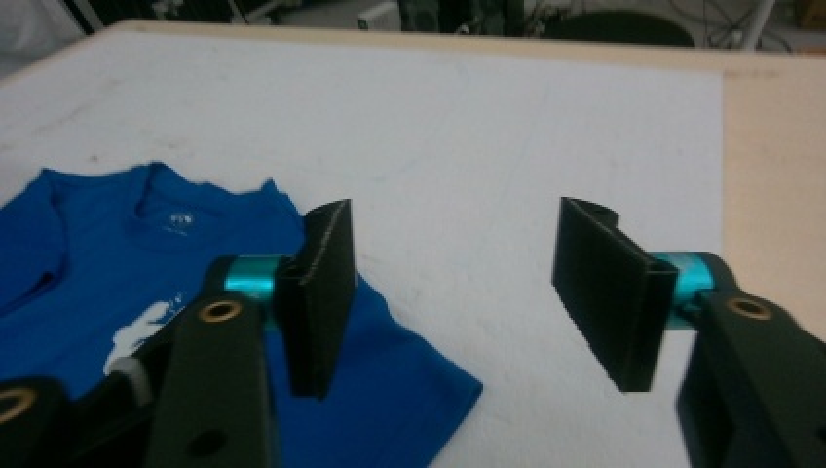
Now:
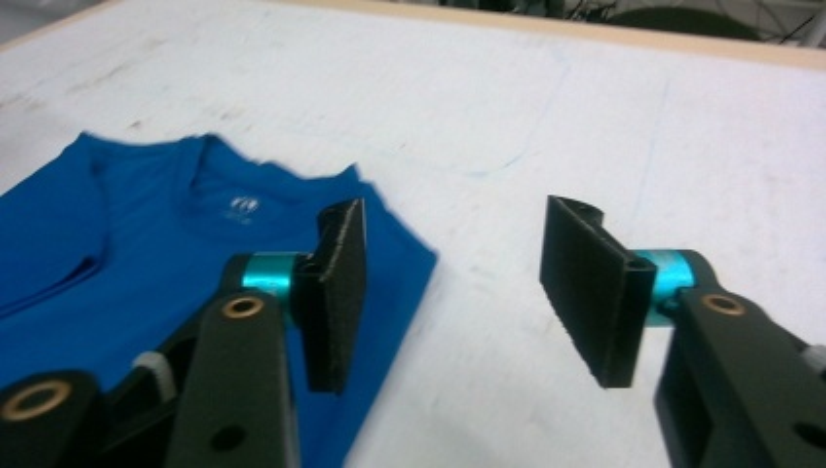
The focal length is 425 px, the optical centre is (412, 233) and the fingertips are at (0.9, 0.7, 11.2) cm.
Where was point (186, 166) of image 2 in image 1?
[134, 191]
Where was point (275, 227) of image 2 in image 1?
[206, 237]
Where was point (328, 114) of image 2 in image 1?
[259, 136]
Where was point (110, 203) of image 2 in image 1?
[68, 227]
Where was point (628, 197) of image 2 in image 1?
[497, 188]
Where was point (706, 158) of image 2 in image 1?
[567, 152]
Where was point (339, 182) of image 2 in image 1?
[265, 194]
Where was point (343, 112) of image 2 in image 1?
[272, 133]
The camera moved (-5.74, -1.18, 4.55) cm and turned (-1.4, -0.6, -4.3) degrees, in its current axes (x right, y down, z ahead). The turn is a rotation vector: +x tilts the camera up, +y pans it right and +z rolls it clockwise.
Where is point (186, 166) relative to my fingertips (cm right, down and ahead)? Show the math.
Match in image 1: (134, 191)
Lens distortion: small
With the camera's turn undone = (134, 191) rotated by (1.4, 0.6, 4.3) degrees = (144, 160)
Shift in x = 144 − 186 = -42 px
Pixels from centre = 144 − 412 = -268 px
Depth = (focal length × move right − pixels from centre × move ahead) / shift = (425 × (-5.74) − (-268) × 4.55) / (-42) = (-2439.5 − (-1219.4)) / (-42) = -1220.1 / (-42) = 29.0 cm
Right of the camera ≈ -15.6 cm
Down from the camera ≈ -4.6 cm
From the fingertips = (right, down, depth) − fingertips = (-15.6, -4.6, 29.0) − (0.9, 0.7, 11.2) = (-16.5, -5.3, 17.8) cm
Would the fingertips close on that exact spot? no
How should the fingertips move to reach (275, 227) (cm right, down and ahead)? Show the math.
Match in image 1: (206, 237)
Lens distortion: small
With the camera's turn undone = (206, 237) rotated by (1.4, 0.6, 4.3) degrees = (212, 211)
Shift in x = 212 − 275 = -63 px
Pixels from centre = 212 − 412 = -200 px
Depth = (focal length × move right − pixels from centre × move ahead) / shift = (425 × (-5.74) − (-200) × 4.55) / (-63) = (-2439.5 − (-910)) / (-63) = -1529.5 / (-63) = 24.3 cm
Right of the camera = (x − centre x) × depth / focal length = (275 − 412) × 24.3 / 425 = -7.8 cm
Down from the camera = (y − centre y) × depth / focal length = (227 − 233) × 24.3 / 425 = -0.3 cm
From the fingertips = (right, down, depth) − fingertips = (-7.8, -0.3, 24.3) − (0.9, 0.7, 11.2) = (-8.7, -1.0, 13.1) cm
Would the fingertips close on that exact spot? no
